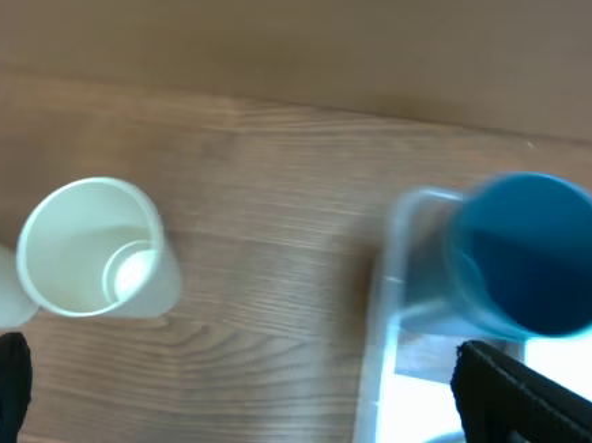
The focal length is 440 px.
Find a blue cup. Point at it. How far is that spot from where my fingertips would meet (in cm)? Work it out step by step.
Where the fingertips would meet: at (242, 356), depth ≈ 9.5 cm
Blue cup: at (515, 271), depth ≈ 30.7 cm
Ahead = object depth - fingertip depth = 30.7 - 9.5 = 21.2 cm
Right of the fingertips ≈ 18.8 cm
Down from the fingertips ≈ 1.6 cm
Distance = sqrt(ahead^2 + right^2 + down^2) = sqrt(21.2^2 + 18.8^2 + 1.6^2) = 28.4 cm
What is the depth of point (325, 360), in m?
0.414
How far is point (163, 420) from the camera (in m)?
0.400
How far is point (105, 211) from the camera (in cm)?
33.8
